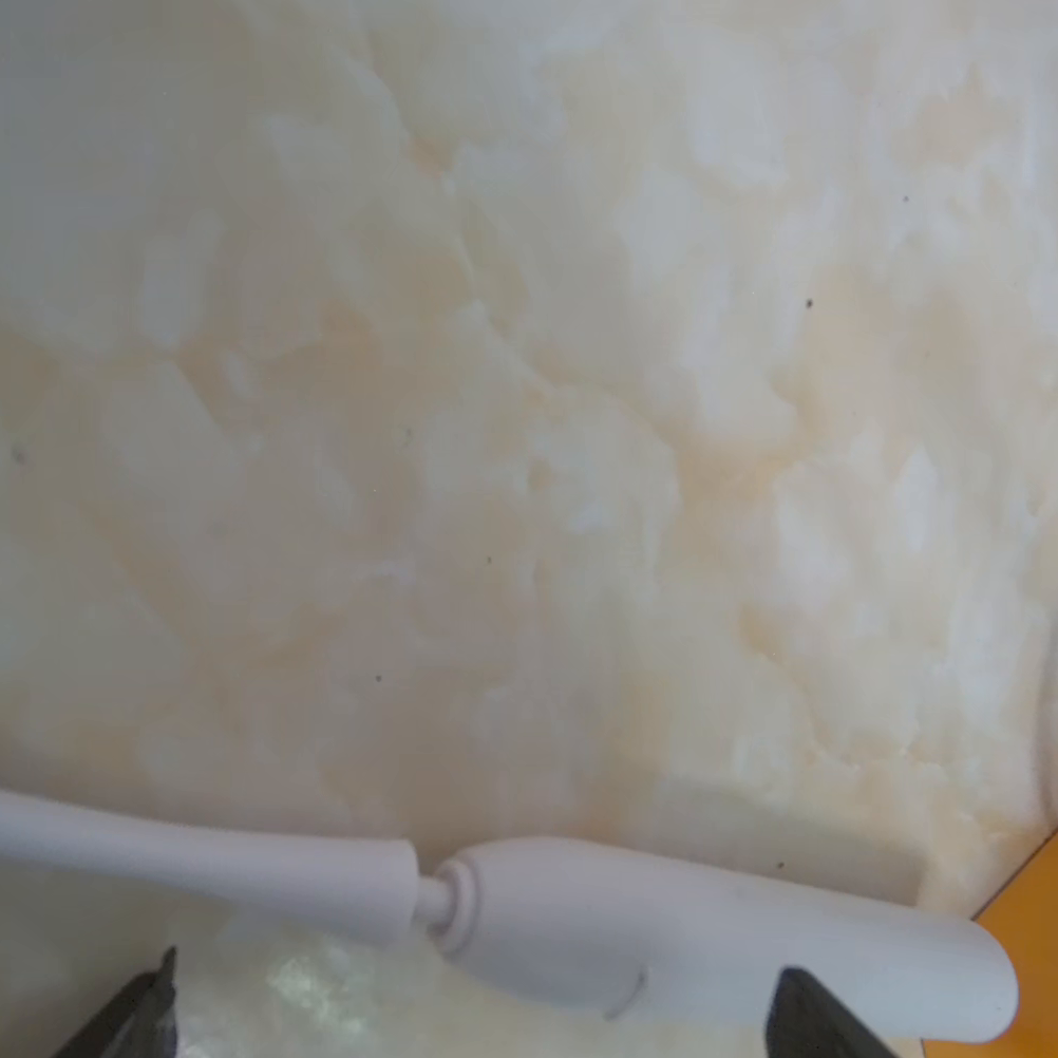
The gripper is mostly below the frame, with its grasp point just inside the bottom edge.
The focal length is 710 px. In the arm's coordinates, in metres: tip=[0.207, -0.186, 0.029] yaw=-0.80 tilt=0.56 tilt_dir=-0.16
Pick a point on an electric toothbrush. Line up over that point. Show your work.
Electric toothbrush: at (565, 926)
Where the gripper would land: (437, 960)
Error right in the picture ≈ 0.018 m
Error up in the picture ≈ 0.004 m
Picture right, in the arm's axes = (cos(yaw), sin(yaw)) = (cos(-0.80), sin(-0.80)) = (0.697, -0.717)
Picture up, in the arm's axes = (-sin(yaw), cos(yaw)) = (0.717, 0.697)
Move = error right × picture right + error up × picture up = 0.018 × (0.697, -0.717) + 0.004 × (0.717, 0.697) = (0.015, -0.010) m
New position = tip + move = (0.207, -0.186) + (0.015, -0.010) = (0.222, -0.196) m
Distance to move = √(0.015² + (-0.010)²) = 0.018 m
Lined up already (within 0.02 m)? 0.018 < 0.02, so yes
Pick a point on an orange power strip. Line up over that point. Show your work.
Orange power strip: at (1051, 903)
Where the gripper would land: (437, 960)
Error right in the picture ≈ 0.172 m
Error up in the picture ≈ -0.035 m (measured parallel to the ground, though from here the point appears above the landing spot)
Picture right, in the arm's axes = (cos(yaw), sin(yaw)) = (cos(-0.80), sin(-0.80)) = (0.697, -0.717)
Picture up, in the arm's axes = (-sin(yaw), cos(yaw)) = (0.717, 0.697)
Move = error right × picture right + error up × picture up = 0.172 × (0.697, -0.717) + (-0.035) × (0.717, 0.697) = (0.095, -0.148) m
New position = tip + move = (0.207, -0.186) + (0.095, -0.148) = (0.302, -0.334) m
Distance to move = √(0.095² + (-0.148)²) = 0.176 m
Lined up already (within 0.02 m)? 0.176 ≥ 0.02, so no
